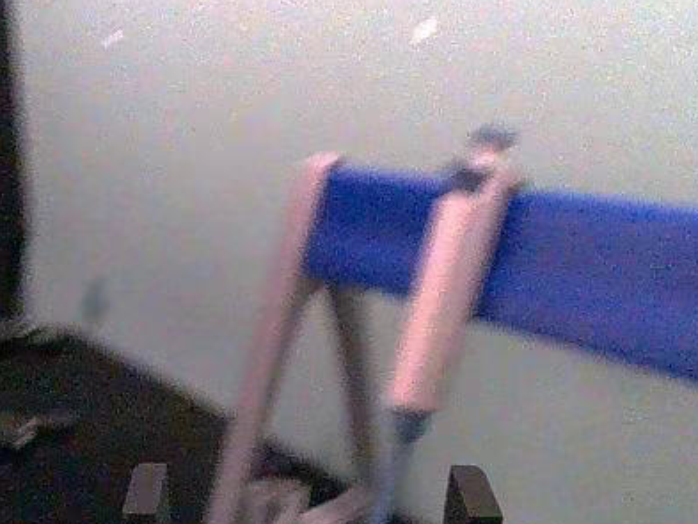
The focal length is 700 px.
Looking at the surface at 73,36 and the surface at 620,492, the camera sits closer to the surface at 620,492.
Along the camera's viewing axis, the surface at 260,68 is 0.616 m out.
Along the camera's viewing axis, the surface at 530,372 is 0.472 m out.
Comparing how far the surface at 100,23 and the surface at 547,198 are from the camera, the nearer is the surface at 547,198.
